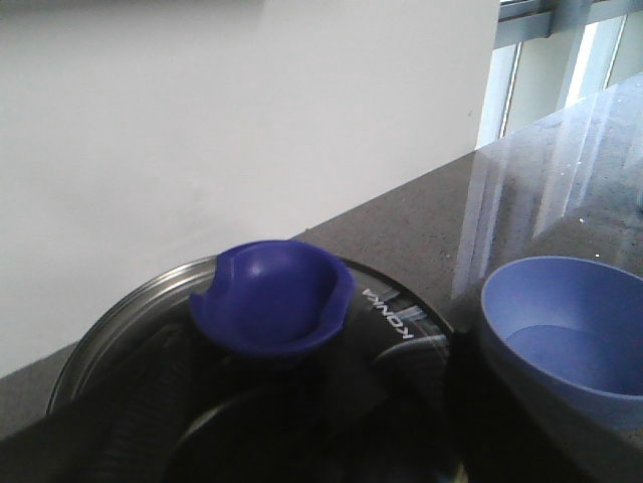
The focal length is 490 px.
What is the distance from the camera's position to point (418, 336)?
0.693ft

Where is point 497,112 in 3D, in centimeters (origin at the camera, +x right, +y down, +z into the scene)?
(55.2, -34.3, 156.9)

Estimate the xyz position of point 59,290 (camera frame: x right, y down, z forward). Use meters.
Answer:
(-0.211, 0.055, 0.401)

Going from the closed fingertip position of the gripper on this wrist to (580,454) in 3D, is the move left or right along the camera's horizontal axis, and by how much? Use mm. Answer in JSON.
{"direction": "right", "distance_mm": 36}

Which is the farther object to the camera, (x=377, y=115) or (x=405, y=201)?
(x=405, y=201)

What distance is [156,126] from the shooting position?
1.317 feet

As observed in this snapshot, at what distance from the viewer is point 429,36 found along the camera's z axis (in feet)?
1.936

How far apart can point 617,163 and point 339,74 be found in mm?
479

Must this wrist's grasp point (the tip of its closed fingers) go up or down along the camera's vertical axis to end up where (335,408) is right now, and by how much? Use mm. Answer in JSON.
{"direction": "down", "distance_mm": 34}

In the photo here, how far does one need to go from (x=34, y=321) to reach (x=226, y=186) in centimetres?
19.2

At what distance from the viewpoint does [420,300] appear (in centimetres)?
23.9

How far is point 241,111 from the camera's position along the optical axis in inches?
17.76

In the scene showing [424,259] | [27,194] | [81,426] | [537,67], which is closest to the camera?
[81,426]

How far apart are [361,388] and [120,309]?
121 millimetres

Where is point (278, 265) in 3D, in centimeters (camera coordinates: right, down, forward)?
(-1.8, 1.8, 20.0)

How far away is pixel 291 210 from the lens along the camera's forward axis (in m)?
0.547

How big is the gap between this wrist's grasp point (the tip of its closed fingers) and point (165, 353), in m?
0.038

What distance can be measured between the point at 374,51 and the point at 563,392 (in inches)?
14.87

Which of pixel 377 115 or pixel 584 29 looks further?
pixel 584 29

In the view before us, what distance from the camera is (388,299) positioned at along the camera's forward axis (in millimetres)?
234

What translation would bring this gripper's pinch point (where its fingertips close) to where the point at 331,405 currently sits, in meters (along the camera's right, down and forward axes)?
(0.004, 0.033, 0.064)

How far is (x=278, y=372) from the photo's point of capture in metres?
0.187

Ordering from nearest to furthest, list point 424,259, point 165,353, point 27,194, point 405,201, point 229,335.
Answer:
1. point 165,353
2. point 229,335
3. point 27,194
4. point 424,259
5. point 405,201

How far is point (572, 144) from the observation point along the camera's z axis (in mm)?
798

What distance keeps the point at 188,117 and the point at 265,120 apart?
3.22 inches

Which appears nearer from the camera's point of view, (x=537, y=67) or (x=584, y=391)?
(x=584, y=391)

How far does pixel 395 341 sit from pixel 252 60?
12.45 inches
